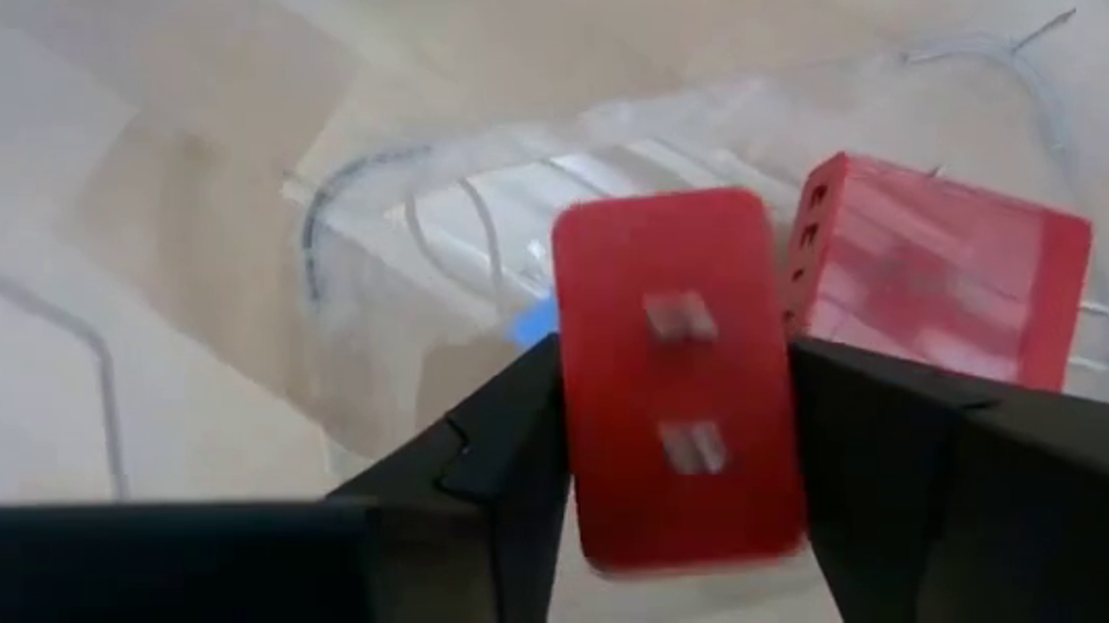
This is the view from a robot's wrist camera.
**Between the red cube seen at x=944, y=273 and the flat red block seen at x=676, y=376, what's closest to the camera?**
flat red block

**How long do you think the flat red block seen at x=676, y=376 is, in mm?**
45

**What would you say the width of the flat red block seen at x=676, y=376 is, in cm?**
2.7

